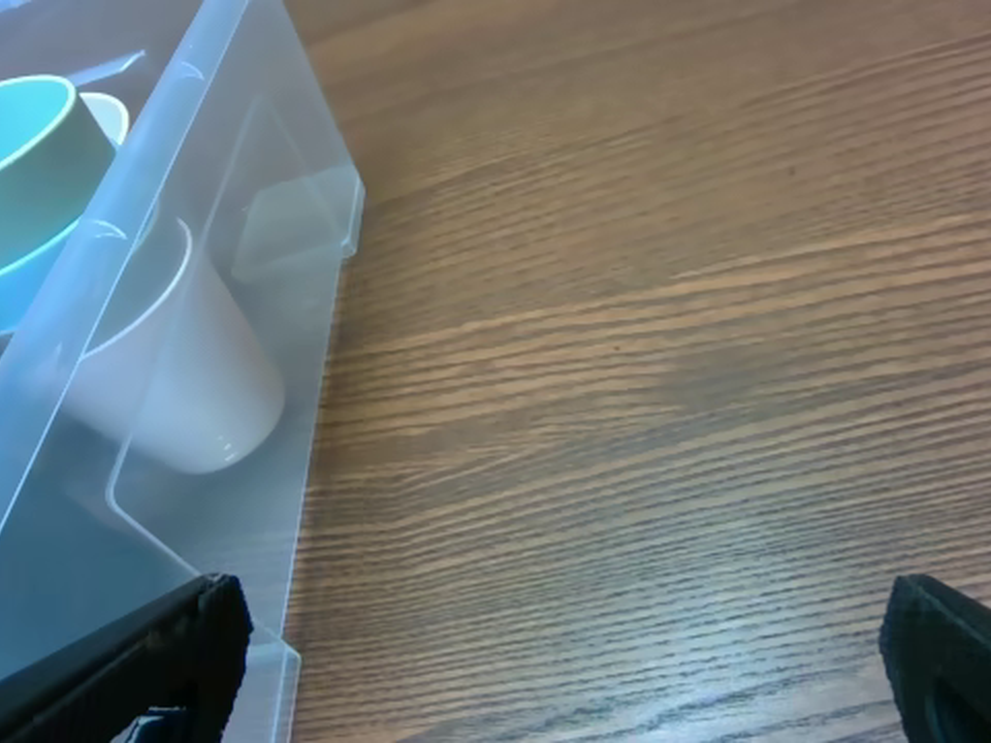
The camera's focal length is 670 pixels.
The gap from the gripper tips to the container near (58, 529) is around 11.2 centimetres.
